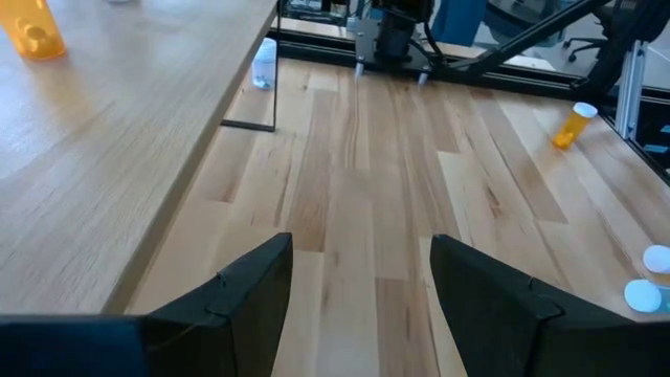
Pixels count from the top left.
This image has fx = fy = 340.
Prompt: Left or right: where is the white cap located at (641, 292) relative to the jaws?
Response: right

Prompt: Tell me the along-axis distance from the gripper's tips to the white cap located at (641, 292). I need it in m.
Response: 0.147 metres

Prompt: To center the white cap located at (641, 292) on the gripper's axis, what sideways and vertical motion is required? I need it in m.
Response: 0.252 metres right and 0.126 metres down

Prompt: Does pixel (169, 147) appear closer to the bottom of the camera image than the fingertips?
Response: no

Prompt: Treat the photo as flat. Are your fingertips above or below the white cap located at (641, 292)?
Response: above

